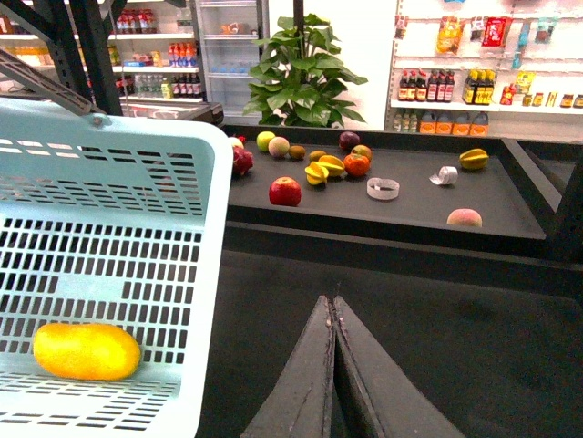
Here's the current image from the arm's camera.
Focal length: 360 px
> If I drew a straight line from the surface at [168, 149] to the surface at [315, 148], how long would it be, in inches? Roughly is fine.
The distance separating the surface at [168, 149] and the surface at [315, 148] is roughly 45 inches.
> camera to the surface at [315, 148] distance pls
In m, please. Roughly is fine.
From where the picture was taken, the surface at [315, 148] is about 1.45 meters away.
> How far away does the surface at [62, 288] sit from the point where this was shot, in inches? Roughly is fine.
The camera is separated from the surface at [62, 288] by 19 inches.
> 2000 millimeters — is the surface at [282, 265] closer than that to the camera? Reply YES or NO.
YES.
